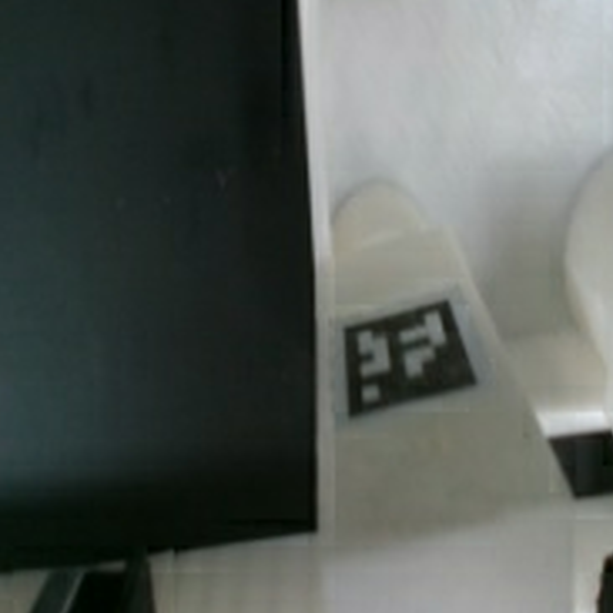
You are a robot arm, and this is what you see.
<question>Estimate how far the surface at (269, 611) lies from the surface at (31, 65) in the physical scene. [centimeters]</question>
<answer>10.4 cm</answer>
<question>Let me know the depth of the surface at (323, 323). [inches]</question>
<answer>3.9 in</answer>
